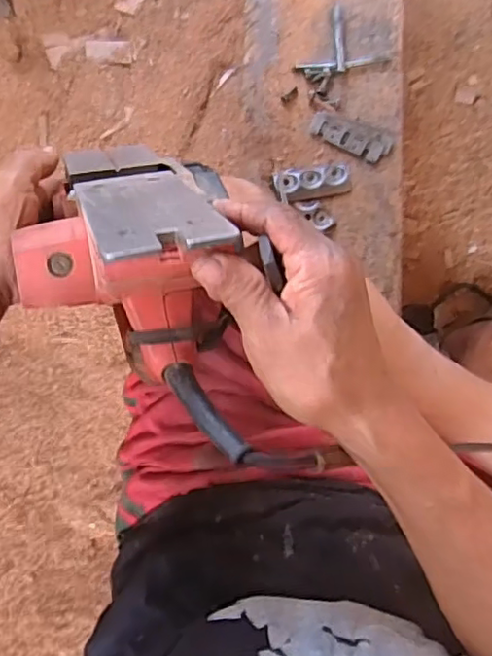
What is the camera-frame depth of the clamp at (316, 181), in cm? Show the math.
Edge pixels: (273, 189), (350, 177)
Real size parallel to the image plane ≈ 8.4 cm
Size in the image = sqrt((350 - 273)^2 + (189 - 177)^2) = 78 px
Focal length ≈ 620 px
Distance = focal length * real size / size in the image = 620 * 8.4 / 78 = 66.8 cm
